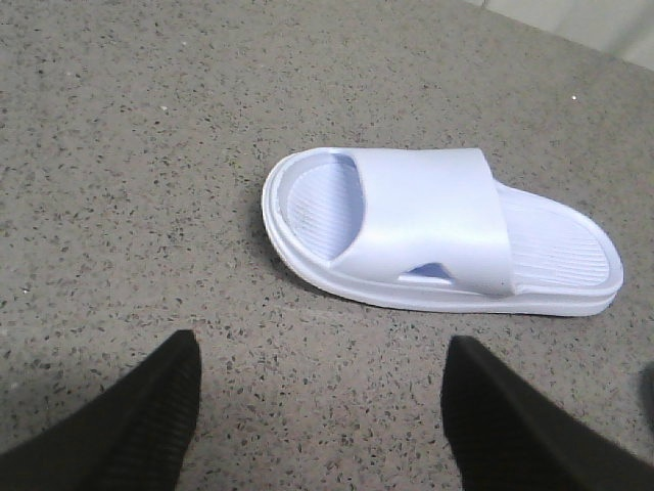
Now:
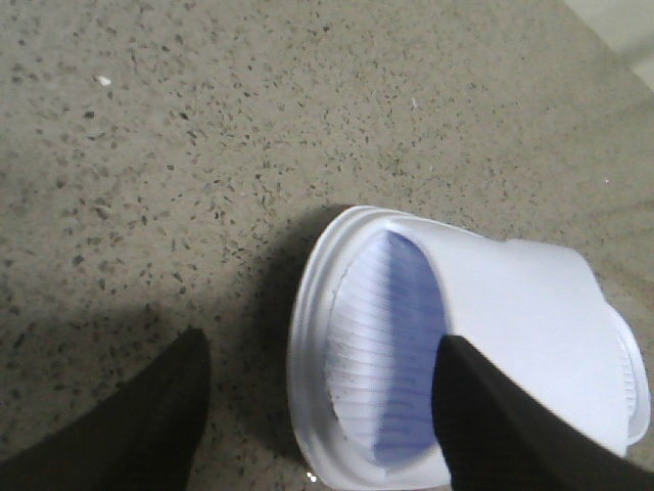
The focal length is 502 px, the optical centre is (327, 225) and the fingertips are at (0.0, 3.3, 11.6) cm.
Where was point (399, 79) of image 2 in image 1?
[356, 89]
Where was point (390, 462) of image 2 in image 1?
[333, 257]
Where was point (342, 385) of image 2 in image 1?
[302, 226]
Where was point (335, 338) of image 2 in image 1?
[293, 202]
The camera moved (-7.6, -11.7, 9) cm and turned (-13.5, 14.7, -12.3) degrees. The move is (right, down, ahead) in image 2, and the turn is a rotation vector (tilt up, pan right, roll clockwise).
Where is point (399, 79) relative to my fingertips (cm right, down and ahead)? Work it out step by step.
In image 1: (356, 89)
Lens distortion: small
Without the rotation = (356, 89) rotated by (13.5, -14.7, 12.3) degrees = (268, -55)
Shift in y = -55 − 79 = -134 px
Pixels from centre = -55 − 225 = -280 px
Depth = (focal length × move down − pixels from centre × move ahead) / shift = (502 × (-11.7) − (-280) × 9) / (-134) = (-5873.4 − (-2520)) / (-134) = -3353.4 / (-134) = 25.0 cm
Right of the camera = (x − centre x) × depth / focal length = (399 − 327) × 25.0 / 502 = 3.6 cm
Down from the camera = (y − centre y) × depth / focal length = (79 − 225) × 25.0 / 502 = -7.3 cm
From the fingertips = (right, down, depth) − fingertips = (3.6, -7.3, 25.0) − (0.0, 3.3, 11.6) = (3.6, -10.6, 13.4) cm
Between the fingers? no
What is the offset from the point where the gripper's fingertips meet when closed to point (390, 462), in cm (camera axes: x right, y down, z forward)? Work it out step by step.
In image 1: (333, 257)
Lens distortion: small
Without the rotation = (333, 257) rotated by (13.5, -14.7, 12.3) degrees = (207, 123)
Shift in y = 123 − 462 = -339 px
Pixels from centre = 123 − 225 = -102 px
Depth = (focal length × move down − pixels from centre × move ahead) / shift = (502 × (-11.7) − (-102) × 9) / (-339) = (-5873.4 − (-918)) / (-339) = -4955.4 / (-339) = 14.6 cm
Right of the camera = (x − centre x) × depth / focal length = (390 − 327) × 14.6 / 502 = 1.8 cm
Down from the camera = (y − centre y) × depth / focal length = (462 − 225) × 14.6 / 502 = 6.9 cm
From the fingertips = (right, down, depth) − fingertips = (1.8, 6.9, 14.6) − (0.0, 3.3, 11.6) = (1.8, 3.6, 3.0) cm
Between the fingers? no
